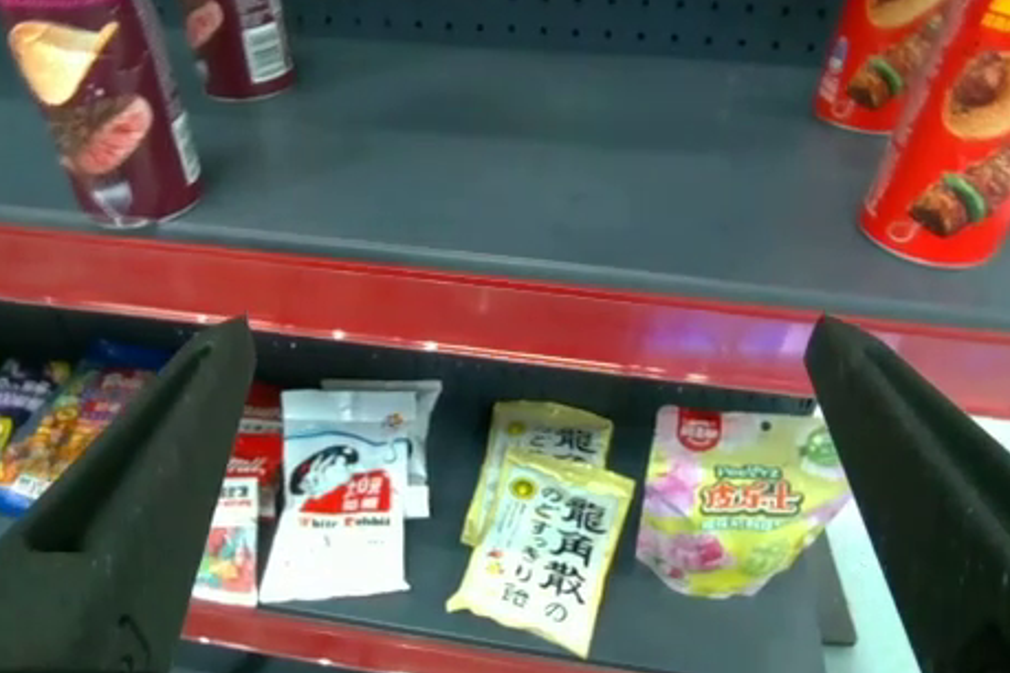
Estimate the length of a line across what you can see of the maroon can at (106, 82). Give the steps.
True span ≈ 6.0 cm
Edge pixels: (43, 108), (166, 59)
Span in pixels = √((166 − 43)² + (108 − 59)²) = 132 px
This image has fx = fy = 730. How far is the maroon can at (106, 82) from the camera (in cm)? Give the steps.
Depth = focal length × true span ÷ span in pixels = 730 × 6.0 ÷ 132 = 33.2 cm
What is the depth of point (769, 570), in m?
0.683
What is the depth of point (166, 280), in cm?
37.8
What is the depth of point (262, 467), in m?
0.753
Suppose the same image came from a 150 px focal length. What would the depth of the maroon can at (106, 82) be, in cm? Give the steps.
Depth = focal length × true span ÷ span in pixels = 150 × 6.0 ÷ 132 = 6.8 cm
